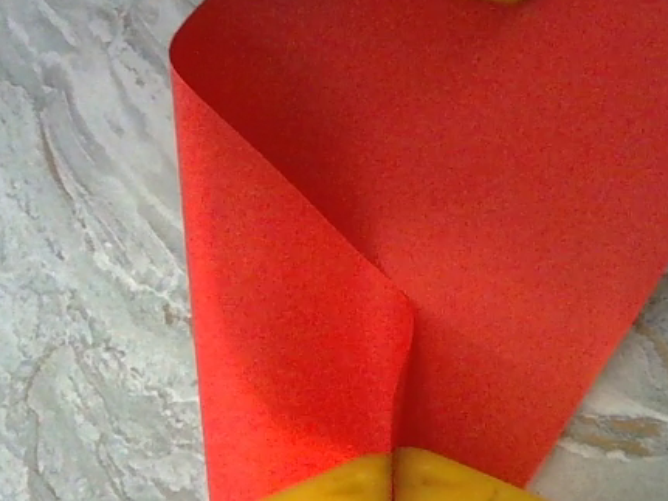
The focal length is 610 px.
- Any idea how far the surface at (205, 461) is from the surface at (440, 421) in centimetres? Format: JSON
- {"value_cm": 5.4}
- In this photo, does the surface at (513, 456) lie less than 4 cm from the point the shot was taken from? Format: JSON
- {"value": false}
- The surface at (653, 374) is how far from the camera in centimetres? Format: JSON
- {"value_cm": 8.1}
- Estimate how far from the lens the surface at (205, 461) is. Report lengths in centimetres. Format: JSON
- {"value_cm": 12.3}
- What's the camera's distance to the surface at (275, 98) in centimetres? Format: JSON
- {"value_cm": 11.7}
